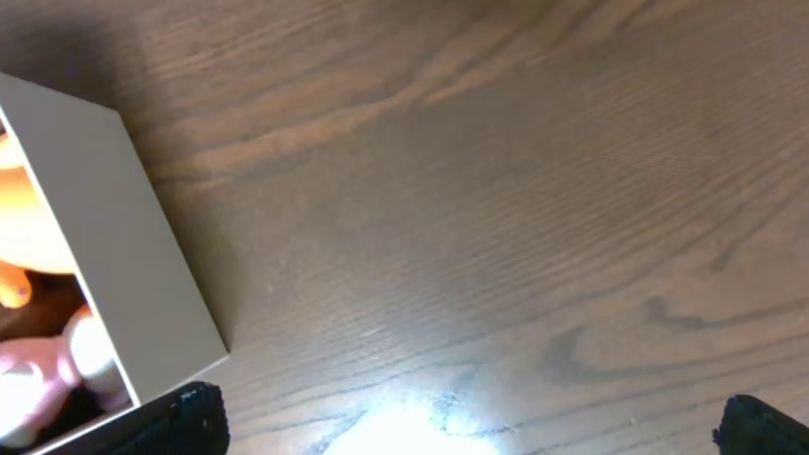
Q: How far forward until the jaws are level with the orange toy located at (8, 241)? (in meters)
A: 0.192 m
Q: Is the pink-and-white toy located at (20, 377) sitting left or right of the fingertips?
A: left
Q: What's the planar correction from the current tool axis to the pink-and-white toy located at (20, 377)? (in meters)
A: left 0.243 m / down 0.114 m
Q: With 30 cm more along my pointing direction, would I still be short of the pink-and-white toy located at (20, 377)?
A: no
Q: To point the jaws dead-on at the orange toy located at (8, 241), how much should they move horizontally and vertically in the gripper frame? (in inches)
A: left 10.2 in / down 2.0 in
